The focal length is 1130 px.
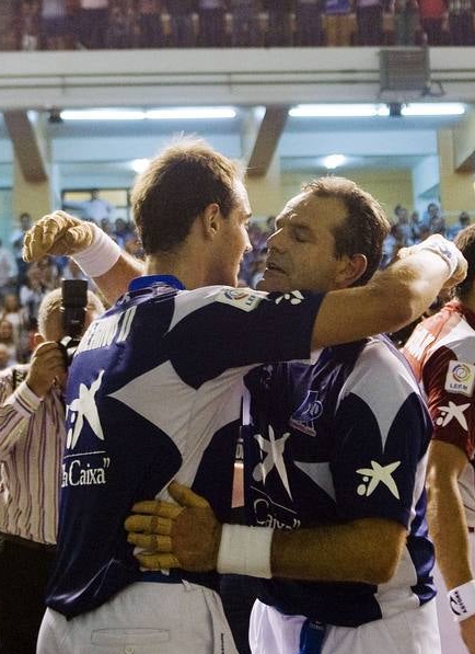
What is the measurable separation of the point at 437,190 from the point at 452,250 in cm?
2399

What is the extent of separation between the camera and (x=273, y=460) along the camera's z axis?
249 cm

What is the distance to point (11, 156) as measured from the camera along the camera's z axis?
25.5m

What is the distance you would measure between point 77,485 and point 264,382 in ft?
1.80

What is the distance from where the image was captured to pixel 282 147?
2577cm

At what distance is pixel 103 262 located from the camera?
11.2 feet

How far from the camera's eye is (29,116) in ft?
69.3

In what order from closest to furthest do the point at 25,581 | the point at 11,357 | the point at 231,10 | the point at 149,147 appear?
the point at 25,581
the point at 11,357
the point at 231,10
the point at 149,147

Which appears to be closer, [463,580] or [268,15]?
[463,580]

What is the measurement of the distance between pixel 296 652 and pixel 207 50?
60.3 feet

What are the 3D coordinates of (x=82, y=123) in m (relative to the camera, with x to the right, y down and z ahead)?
(-3.23, -4.25, 23.74)

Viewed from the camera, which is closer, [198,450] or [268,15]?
[198,450]

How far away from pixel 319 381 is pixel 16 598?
217 centimetres

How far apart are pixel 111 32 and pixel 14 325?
6.20 meters

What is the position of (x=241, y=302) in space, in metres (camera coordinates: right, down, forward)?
(0.01, -0.05, 2.16)

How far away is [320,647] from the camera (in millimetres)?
2373

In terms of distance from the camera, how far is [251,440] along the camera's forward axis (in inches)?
103

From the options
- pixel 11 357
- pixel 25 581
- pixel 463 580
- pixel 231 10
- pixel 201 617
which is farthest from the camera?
pixel 231 10

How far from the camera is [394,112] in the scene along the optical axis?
20.8 metres

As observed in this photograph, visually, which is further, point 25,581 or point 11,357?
point 11,357

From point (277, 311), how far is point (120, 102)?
18789mm

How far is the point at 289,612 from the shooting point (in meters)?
2.46

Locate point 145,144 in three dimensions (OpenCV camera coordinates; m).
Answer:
(-2.09, -4.14, 25.68)
